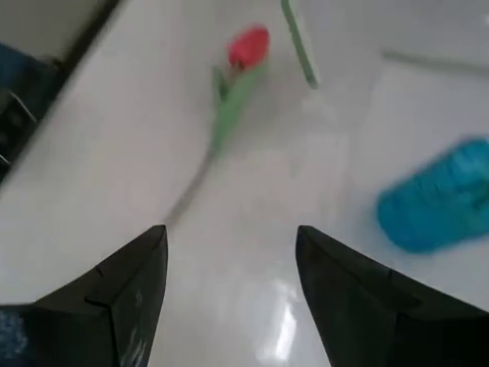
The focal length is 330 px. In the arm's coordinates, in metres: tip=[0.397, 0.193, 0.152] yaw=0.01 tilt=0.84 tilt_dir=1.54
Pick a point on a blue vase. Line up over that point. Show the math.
Blue vase: pixel (457, 203)
Spot straight below the gripper: (207, 305)
Gap right in the image ≈ 0.155 m
Gap up in the image ≈ 0.052 m
Image right, in the arm's axes = (cos(yaw), sin(yaw)) = (cos(0.01), sin(0.01)) = (1.000, 0.010)
Image up, in the arm's axes = (-sin(yaw), cos(yaw)) = (-0.010, 1.000)
Move = gap right × image right + gap up × image up = 0.155 × (1.000, 0.010) + 0.052 × (-0.010, 1.000) = (0.154, 0.054) m
Target = tip + move = (0.397, 0.193) + (0.154, 0.054) = (0.551, 0.247) m
Distance to move = √(0.154² + 0.054²) = 0.163 m
Lined up before moving (within 0.02 m)? 0.163 ≥ 0.02, so no
